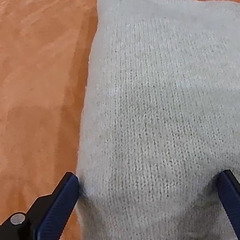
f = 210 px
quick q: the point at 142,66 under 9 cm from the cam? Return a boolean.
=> False
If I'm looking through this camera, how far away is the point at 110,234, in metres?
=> 0.107 m
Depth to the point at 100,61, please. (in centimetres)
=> 14.8 cm
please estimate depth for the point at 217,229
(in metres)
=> 0.108 m
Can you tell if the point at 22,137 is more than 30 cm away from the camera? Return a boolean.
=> False
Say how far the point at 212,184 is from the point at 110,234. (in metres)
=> 0.065 m
